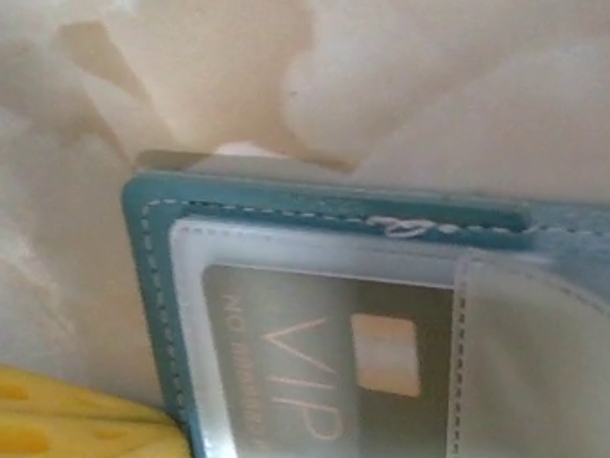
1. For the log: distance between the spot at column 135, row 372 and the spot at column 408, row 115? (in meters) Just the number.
0.068
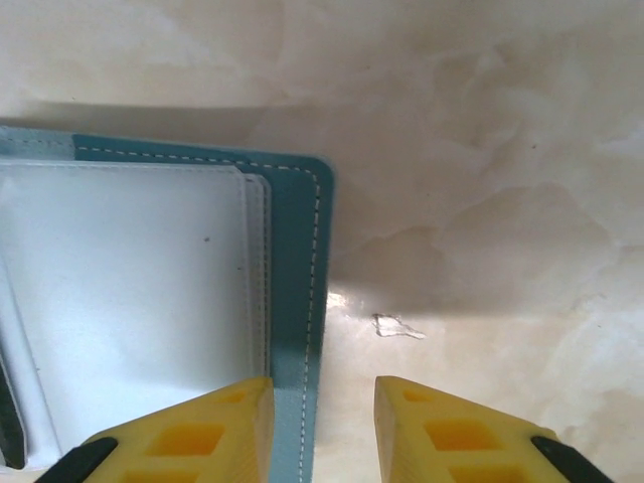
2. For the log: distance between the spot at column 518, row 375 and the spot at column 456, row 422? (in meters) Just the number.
0.062
